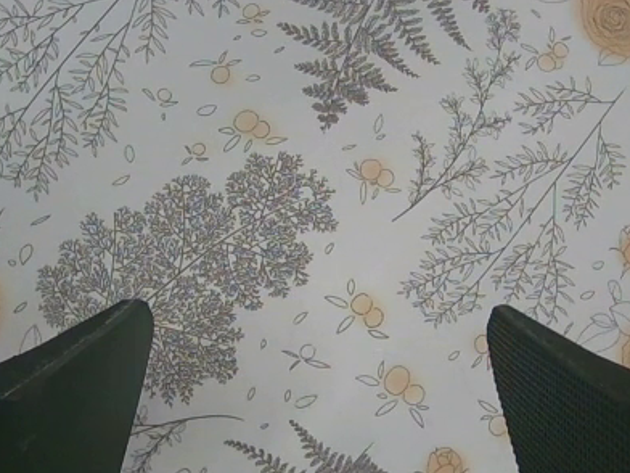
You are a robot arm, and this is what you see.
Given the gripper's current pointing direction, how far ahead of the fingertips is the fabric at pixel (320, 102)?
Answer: 15 cm.
